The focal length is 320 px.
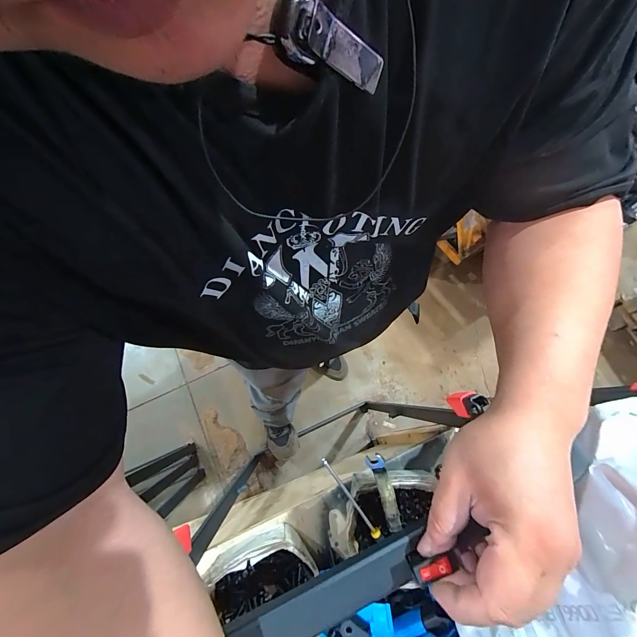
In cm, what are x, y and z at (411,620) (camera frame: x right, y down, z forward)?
(13.2, 42.8, 45.6)

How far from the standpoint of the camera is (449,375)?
1.375m

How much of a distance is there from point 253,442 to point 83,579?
1.157m

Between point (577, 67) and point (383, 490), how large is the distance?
1.602 ft

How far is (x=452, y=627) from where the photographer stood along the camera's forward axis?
1.436ft

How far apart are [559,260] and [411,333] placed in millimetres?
1193

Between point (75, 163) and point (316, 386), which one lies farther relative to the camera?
point (316, 386)

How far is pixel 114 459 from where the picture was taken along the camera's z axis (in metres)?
0.219

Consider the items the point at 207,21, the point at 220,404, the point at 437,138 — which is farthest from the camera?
the point at 220,404

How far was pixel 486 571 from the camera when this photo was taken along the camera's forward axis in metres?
0.187

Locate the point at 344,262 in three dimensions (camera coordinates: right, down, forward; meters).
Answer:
(0.026, -0.055, 0.316)

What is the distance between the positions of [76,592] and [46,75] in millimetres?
260

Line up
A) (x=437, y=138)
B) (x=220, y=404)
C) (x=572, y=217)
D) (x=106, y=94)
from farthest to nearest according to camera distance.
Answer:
(x=220, y=404) > (x=572, y=217) > (x=437, y=138) > (x=106, y=94)

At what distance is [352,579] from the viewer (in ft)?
0.832

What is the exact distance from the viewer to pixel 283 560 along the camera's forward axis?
1.636 ft

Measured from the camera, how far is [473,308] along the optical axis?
57.84 inches

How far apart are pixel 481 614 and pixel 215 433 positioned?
127.6 cm

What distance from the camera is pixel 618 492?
11.88 inches

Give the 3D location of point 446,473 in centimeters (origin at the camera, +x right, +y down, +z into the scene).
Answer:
(9.5, 11.5, 23.7)

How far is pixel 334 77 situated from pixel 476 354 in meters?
1.438

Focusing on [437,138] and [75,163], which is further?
[437,138]

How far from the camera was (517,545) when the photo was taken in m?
0.182

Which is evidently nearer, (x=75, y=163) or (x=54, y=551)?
(x=75, y=163)
